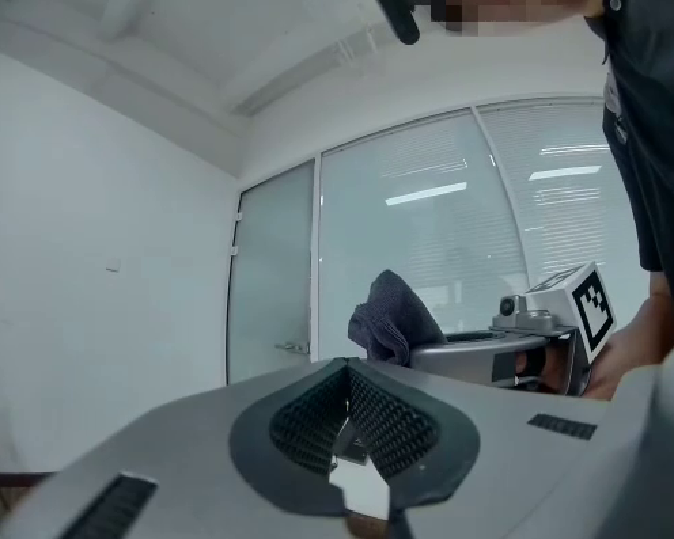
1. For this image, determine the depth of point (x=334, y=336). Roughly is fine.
110 centimeters
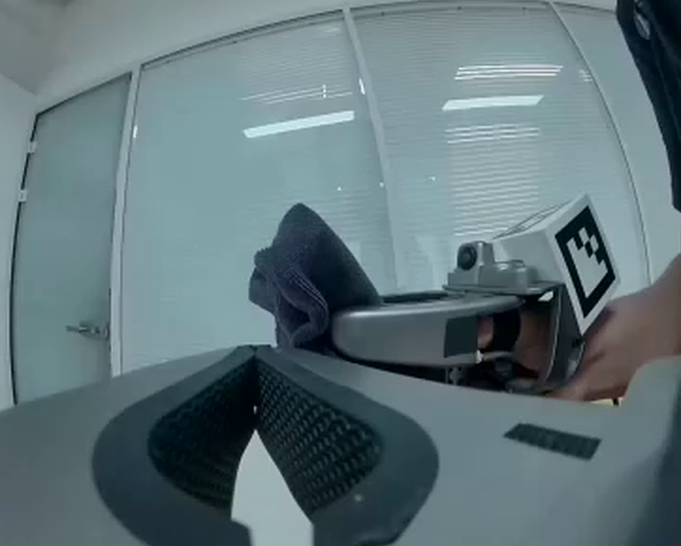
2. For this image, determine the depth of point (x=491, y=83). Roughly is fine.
93 centimeters
